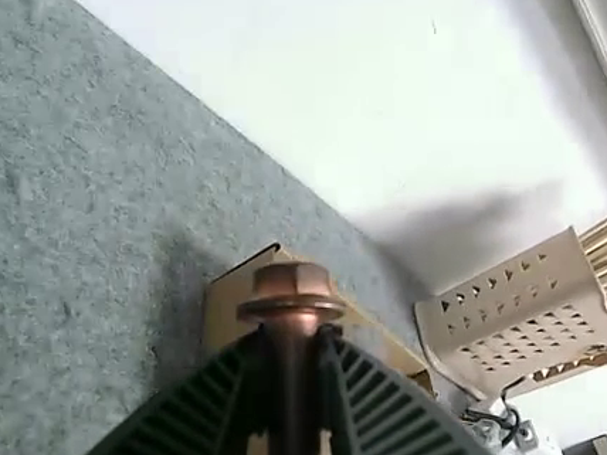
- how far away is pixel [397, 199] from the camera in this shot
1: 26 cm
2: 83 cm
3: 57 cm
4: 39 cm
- 3
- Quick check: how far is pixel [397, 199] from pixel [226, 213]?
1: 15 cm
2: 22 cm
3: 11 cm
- 2
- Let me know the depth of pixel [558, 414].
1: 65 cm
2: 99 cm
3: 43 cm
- 2
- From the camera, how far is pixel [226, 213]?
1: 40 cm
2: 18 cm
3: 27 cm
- 1
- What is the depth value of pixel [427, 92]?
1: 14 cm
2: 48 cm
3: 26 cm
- 2
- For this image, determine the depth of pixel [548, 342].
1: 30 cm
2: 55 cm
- 2
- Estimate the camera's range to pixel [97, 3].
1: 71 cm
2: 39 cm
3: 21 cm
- 2
